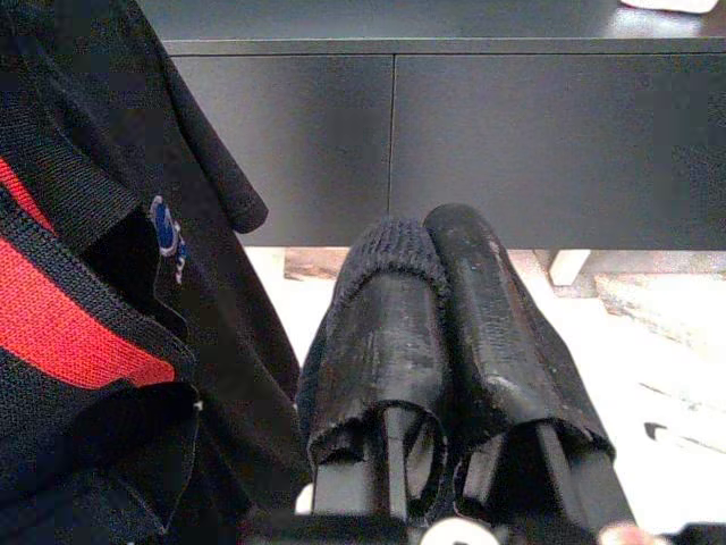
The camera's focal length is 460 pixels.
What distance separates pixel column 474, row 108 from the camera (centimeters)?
Approximately 54.8cm
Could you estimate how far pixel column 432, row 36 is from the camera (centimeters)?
Approximately 49.3cm
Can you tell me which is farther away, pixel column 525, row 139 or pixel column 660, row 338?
Pixel column 660, row 338
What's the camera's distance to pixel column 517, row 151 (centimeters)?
Approximately 59.2cm
